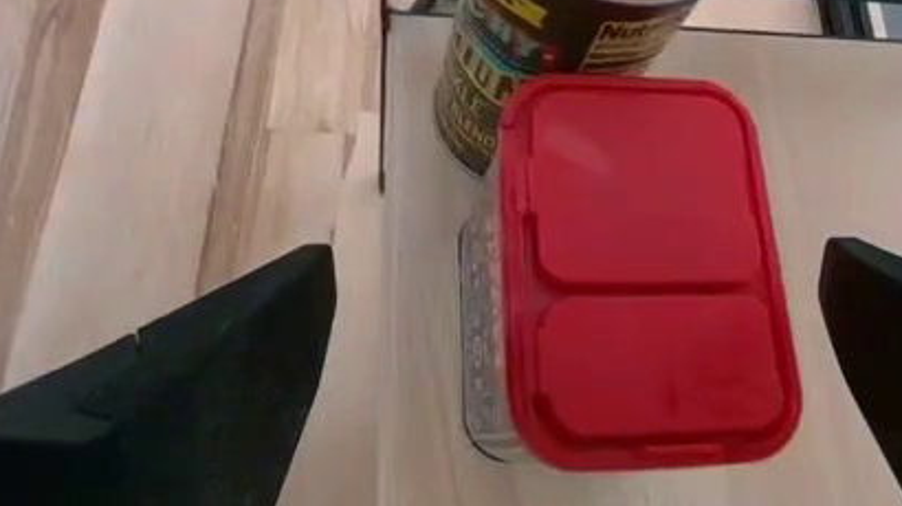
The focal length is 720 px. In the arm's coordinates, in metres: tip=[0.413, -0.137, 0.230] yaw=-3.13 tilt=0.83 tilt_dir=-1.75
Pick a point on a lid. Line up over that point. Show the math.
Lid: pixel (650, 350)
Where the gripper would land: (579, 282)
Offset right in the picture ~ 0.012 m
Offset up in the picture ~ -0.010 m
Picture right, in the arm's axes = (cos(yaw), sin(yaw)) = (cos(-3.13), sin(-3.13)) = (-1.000, -0.012)
Picture up, in the arm's axes = (-sin(yaw), cos(yaw)) = (0.012, -1.000)
Move = offset right * picture right + offset up * picture up = 0.012 * (-1.000, -0.012) + (-0.010) * (0.012, -1.000) = (-0.012, 0.010) m
New position = tip + move = (0.413, -0.137) + (-0.012, 0.010) = (0.401, -0.127) m
Length of the move = sqrt((-0.012)**2 + 0.010**2) = 0.016 m
Lined up before the move (within 0.02 m)? 0.016 < 0.02, so yes
